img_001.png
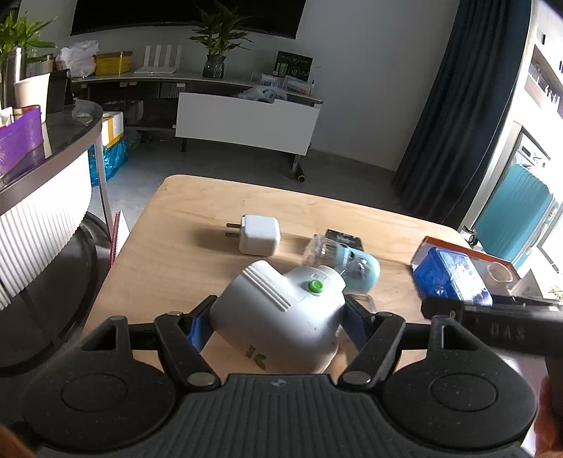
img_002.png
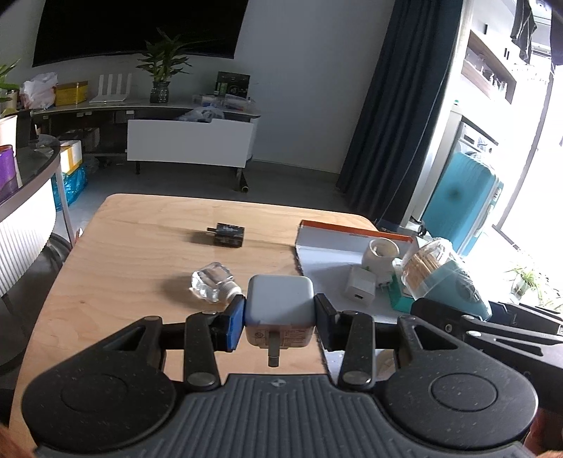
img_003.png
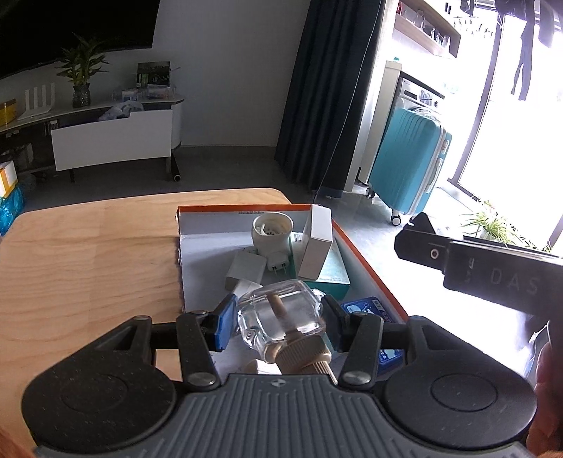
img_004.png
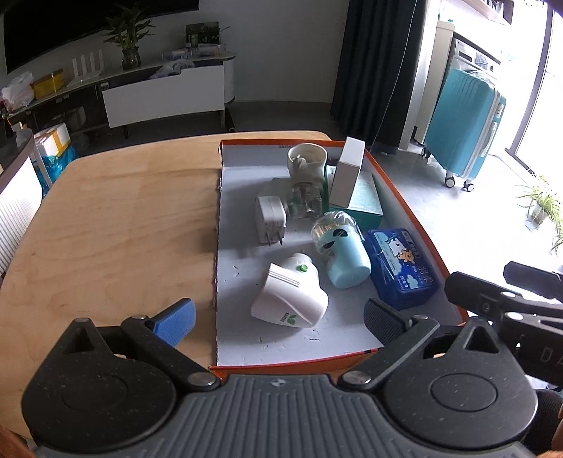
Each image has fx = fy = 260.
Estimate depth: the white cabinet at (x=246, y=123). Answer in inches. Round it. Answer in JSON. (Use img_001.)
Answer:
{"value_in": 39}
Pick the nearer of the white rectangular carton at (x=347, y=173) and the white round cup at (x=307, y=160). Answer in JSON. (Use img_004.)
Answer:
{"value": "white rectangular carton"}
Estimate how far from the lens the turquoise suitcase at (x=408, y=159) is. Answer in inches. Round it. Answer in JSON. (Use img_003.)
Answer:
{"value_in": 47}
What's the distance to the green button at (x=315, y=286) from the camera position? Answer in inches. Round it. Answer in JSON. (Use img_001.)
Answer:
{"value_in": 5}
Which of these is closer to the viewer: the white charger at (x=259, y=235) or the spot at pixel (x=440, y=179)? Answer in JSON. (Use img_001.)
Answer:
{"value": "white charger at (x=259, y=235)"}
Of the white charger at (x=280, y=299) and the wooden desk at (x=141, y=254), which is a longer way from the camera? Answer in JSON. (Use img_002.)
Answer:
{"value": "wooden desk"}
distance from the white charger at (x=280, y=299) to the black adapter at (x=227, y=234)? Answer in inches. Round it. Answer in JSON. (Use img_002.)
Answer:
{"value_in": 10}
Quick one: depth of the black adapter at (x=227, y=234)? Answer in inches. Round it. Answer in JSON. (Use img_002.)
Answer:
{"value_in": 15}
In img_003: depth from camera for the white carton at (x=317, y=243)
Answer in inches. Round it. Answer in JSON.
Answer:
{"value_in": 11}
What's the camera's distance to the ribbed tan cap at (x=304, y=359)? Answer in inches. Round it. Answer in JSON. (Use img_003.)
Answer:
{"value_in": 4}
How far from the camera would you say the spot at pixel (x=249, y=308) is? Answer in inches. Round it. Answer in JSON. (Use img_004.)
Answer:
{"value_in": 9}
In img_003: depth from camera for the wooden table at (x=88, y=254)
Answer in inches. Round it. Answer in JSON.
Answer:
{"value_in": 12}
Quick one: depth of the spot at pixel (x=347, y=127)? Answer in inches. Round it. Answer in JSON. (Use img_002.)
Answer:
{"value_in": 63}
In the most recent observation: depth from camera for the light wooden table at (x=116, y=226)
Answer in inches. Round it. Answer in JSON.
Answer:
{"value_in": 12}
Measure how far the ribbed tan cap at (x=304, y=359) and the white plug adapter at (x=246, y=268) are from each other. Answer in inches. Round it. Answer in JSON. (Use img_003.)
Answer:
{"value_in": 8}
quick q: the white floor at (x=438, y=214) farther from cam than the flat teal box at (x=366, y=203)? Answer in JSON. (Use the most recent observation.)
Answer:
{"value": true}
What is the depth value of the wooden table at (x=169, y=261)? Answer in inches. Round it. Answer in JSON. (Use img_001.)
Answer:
{"value_in": 10}
